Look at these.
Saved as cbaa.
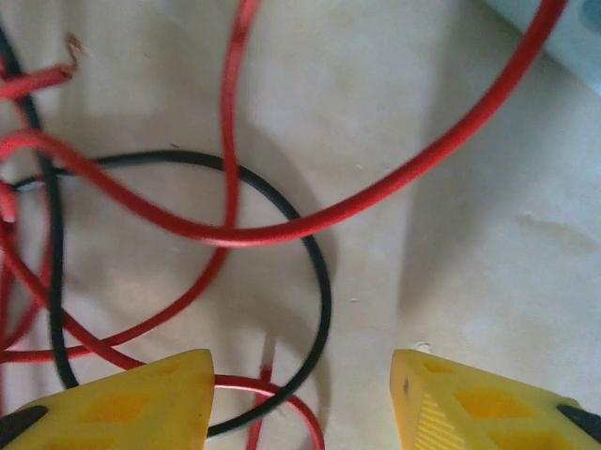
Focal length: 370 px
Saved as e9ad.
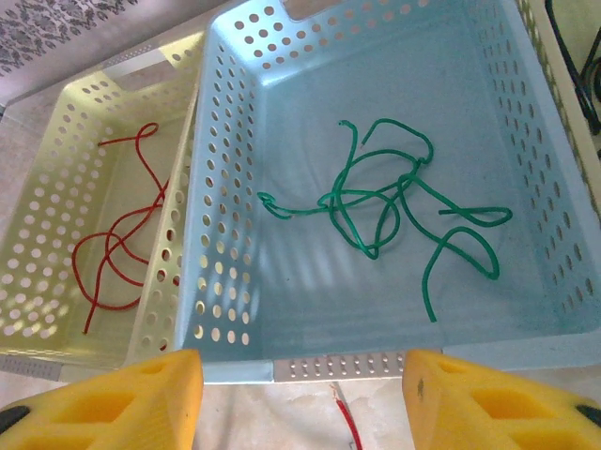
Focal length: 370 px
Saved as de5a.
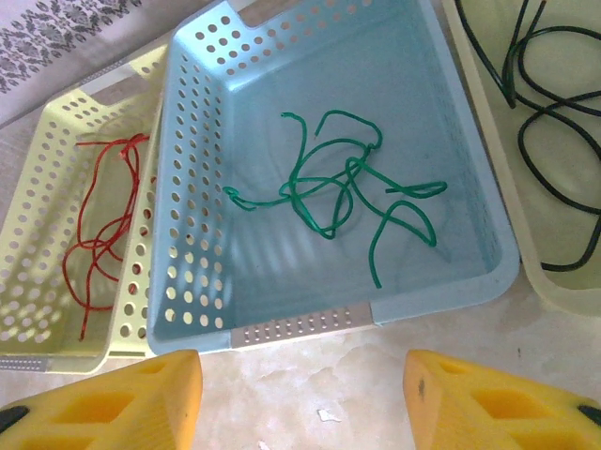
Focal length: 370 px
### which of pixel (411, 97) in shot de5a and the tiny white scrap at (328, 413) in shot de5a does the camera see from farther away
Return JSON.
{"estimate": "pixel (411, 97) in shot de5a"}

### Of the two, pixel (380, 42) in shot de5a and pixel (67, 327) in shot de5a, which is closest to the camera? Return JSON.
{"estimate": "pixel (380, 42) in shot de5a"}

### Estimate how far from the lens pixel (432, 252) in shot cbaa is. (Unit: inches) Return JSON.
{"estimate_in": 3.8}

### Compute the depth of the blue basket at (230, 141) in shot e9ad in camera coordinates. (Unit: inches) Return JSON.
{"estimate_in": 11.8}

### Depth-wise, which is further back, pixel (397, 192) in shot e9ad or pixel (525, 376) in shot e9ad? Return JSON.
{"estimate": "pixel (397, 192) in shot e9ad"}

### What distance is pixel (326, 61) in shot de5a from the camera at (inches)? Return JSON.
{"estimate_in": 13.7}

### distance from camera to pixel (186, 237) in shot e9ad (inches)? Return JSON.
{"estimate_in": 9.2}

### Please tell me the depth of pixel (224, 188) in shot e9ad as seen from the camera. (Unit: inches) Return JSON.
{"estimate_in": 11.1}

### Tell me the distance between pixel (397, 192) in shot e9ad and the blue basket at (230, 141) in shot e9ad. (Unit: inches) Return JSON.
{"estimate_in": 5.5}

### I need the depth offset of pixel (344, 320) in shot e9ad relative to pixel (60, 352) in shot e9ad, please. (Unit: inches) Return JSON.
{"estimate_in": -4.2}

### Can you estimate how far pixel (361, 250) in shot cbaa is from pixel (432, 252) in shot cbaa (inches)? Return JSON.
{"estimate_in": 0.7}

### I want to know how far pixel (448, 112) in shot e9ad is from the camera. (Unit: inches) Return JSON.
{"estimate_in": 10.8}

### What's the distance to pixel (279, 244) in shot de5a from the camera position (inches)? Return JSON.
{"estimate_in": 11.9}

